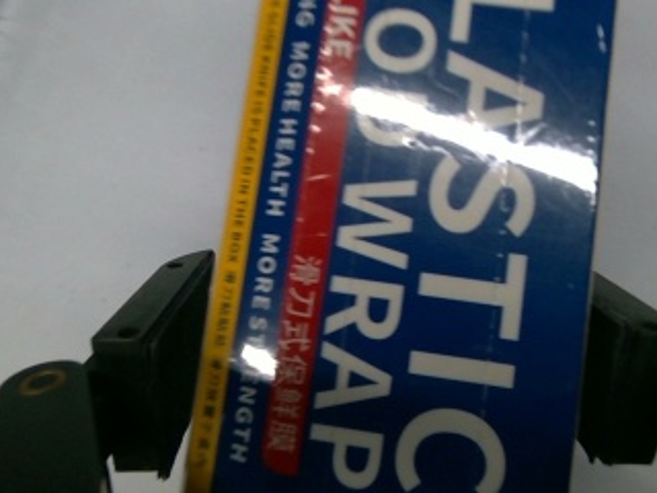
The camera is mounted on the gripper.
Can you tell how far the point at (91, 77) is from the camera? It's about 13 cm away.
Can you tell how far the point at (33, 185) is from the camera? It's about 13 cm away.
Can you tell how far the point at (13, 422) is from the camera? It's about 5 cm away.
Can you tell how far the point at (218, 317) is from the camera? It's about 6 cm away.
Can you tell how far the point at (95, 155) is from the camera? It's about 13 cm away.
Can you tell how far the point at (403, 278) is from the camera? It's about 6 cm away.
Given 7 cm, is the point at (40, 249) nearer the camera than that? No
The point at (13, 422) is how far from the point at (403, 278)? Looks like 5 cm.
